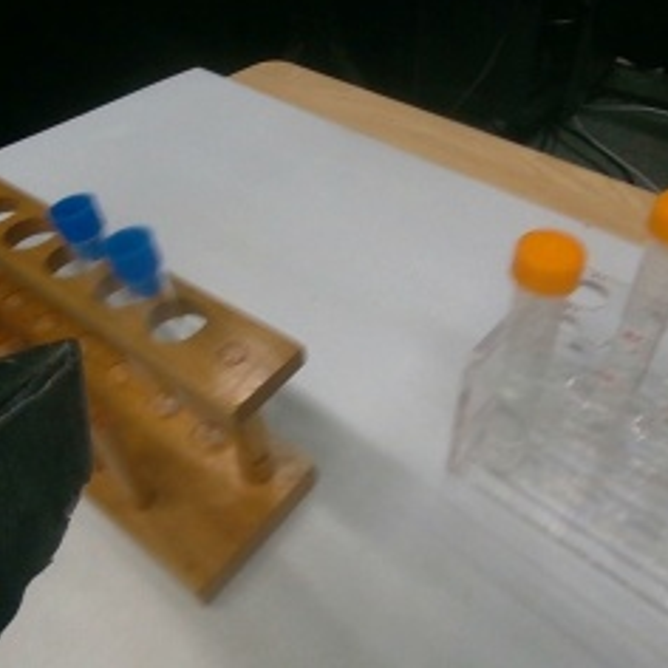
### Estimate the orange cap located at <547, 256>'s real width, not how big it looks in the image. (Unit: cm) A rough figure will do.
Around 2 centimetres.

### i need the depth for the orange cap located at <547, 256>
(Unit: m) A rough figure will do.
Around 0.18 metres.

